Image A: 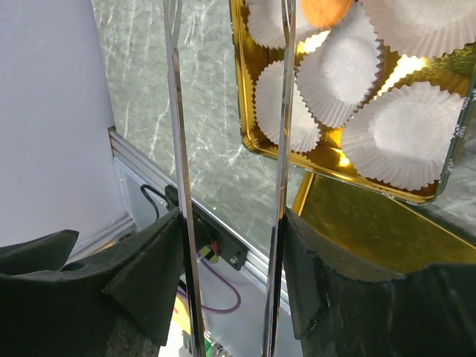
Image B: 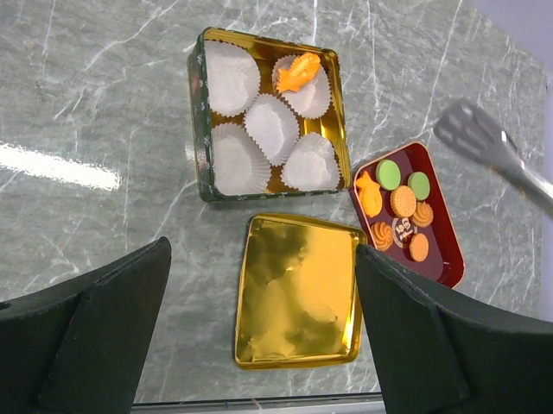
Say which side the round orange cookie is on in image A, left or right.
right
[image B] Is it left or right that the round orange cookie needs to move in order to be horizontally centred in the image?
left
